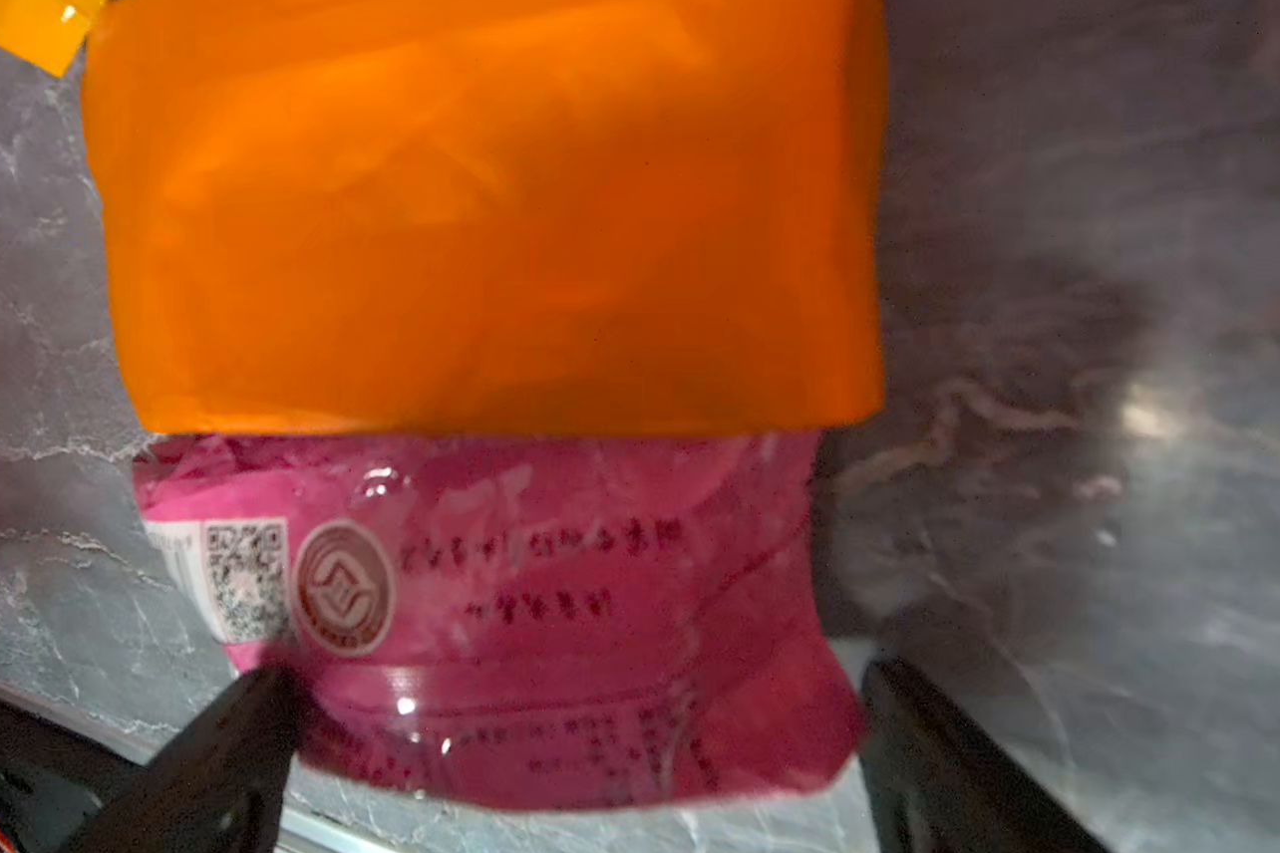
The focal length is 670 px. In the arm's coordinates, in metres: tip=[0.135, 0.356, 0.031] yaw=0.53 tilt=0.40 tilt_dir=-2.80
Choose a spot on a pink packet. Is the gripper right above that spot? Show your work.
Pink packet: at (534, 613)
Where the gripper would land: (619, 601)
Offset right in the image: about 0.000 m
Offset up in the image: about 0.026 m
Image right, in the arm's axes = (cos(yaw), sin(yaw)) = (cos(0.53), sin(0.53)) = (0.863, 0.506)
Image up, in the arm's axes = (-sin(yaw), cos(yaw)) = (-0.506, 0.863)
Move = offset right * image right + offset up * image up = 0.000 * (0.863, 0.506) + 0.026 * (-0.506, 0.863) = (-0.013, 0.022) m
Target = tip + move = (0.135, 0.356) + (-0.013, 0.022) = (0.122, 0.378) m
Length of the move = sqrt((-0.013)^2 + 0.022^2) = 0.026 m
Lined up (within 0.02 m)? 0.026 >= 0.02, so no
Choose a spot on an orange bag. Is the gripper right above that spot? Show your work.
Orange bag: at (508, 27)
Where the gripper would land: (619, 601)
Offset right in the image: about -0.005 m
Offset up in the image: about 0.083 m
Image right, in the arm's axes = (cos(yaw), sin(yaw)) = (cos(0.53), sin(0.53)) = (0.863, 0.506)
Image up, in the arm's axes = (-sin(yaw), cos(yaw)) = (-0.506, 0.863)
Move = offset right * image right + offset up * image up = -0.005 * (0.863, 0.506) + 0.083 * (-0.506, 0.863) = (-0.046, 0.069) m
Target = tip + move = (0.135, 0.356) + (-0.046, 0.069) = (0.089, 0.425) m
Length of the move = sqrt((-0.046)^2 + 0.069^2) = 0.083 m
Lined up (within 0.02 m)? 0.083 >= 0.02, so no
